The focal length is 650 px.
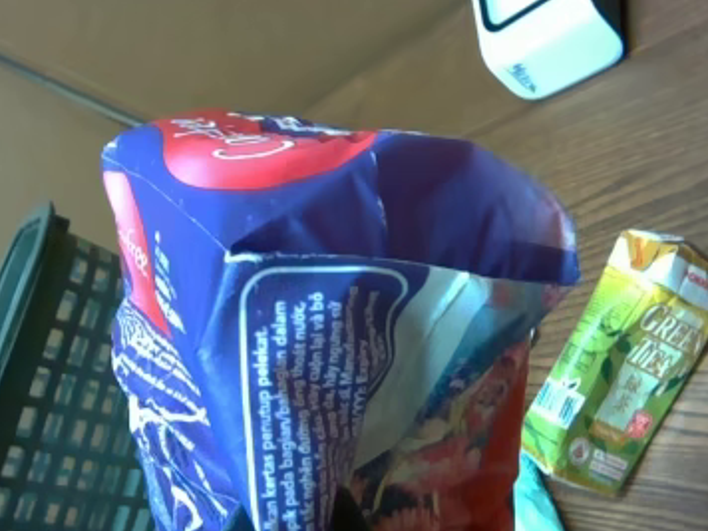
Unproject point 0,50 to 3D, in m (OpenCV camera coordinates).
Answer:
(-0.552, -0.336, 0.967)

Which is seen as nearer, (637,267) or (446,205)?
(446,205)

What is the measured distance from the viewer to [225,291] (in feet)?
0.237

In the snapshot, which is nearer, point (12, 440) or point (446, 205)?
point (446, 205)

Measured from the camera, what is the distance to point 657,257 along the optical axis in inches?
13.12

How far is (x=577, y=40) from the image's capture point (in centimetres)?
46.0

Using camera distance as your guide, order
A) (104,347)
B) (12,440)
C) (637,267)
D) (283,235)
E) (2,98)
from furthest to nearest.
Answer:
(2,98)
(104,347)
(12,440)
(637,267)
(283,235)

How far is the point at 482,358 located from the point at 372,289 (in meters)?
0.028

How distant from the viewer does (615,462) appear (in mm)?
349

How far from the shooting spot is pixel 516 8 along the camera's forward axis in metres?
0.477

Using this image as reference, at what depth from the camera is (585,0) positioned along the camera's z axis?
0.438m

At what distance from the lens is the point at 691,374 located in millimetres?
354

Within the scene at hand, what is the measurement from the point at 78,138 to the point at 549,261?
44.78 inches

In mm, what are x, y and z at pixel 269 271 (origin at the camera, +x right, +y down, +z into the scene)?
(-9, 1, 71)

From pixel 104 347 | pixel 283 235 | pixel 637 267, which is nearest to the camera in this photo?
pixel 283 235

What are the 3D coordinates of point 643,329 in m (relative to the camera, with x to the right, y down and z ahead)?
(0.143, 0.032, 0.334)

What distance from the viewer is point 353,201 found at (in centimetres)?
7.8

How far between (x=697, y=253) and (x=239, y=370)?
32.3 cm

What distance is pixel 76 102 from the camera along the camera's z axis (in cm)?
109.7

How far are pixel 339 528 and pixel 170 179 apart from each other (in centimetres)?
4.9

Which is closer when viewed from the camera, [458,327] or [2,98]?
[458,327]

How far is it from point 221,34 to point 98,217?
440mm

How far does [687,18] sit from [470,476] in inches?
17.04
